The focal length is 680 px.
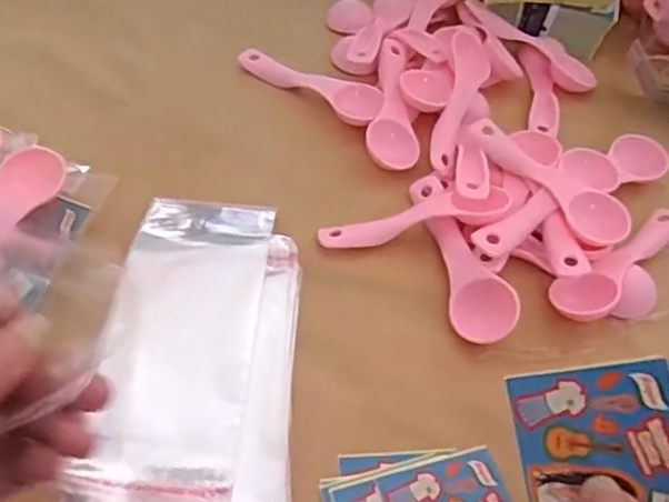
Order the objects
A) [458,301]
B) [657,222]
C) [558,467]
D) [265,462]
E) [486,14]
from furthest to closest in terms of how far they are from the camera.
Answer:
[486,14] > [657,222] > [458,301] > [265,462] > [558,467]

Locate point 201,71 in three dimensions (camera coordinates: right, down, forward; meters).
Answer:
(-0.091, -0.123, 0.471)

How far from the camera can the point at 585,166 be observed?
1.371 ft

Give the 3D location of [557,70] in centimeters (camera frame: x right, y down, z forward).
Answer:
(16.2, -13.2, 49.9)

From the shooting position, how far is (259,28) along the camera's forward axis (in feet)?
1.64

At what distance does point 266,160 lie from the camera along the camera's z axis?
1.432ft

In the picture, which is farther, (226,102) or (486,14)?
(486,14)

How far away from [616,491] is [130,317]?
23.3 cm

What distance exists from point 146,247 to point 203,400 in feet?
0.30

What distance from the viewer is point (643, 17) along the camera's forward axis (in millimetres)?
516

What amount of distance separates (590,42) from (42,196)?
406 millimetres

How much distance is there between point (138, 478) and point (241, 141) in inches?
8.89

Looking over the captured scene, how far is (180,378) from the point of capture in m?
0.33

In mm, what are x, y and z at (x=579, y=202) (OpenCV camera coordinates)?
(141, -28, 395)

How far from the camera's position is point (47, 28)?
1.582 ft

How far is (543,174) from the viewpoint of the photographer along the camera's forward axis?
410mm

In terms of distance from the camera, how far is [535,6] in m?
0.52

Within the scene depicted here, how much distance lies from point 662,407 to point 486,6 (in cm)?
35.7

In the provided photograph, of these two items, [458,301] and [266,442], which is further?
[458,301]

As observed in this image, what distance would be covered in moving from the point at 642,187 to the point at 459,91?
5.22 inches

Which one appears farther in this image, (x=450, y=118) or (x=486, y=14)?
(x=486, y=14)

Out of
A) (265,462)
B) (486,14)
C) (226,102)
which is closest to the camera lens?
(265,462)

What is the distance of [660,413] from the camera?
0.818ft
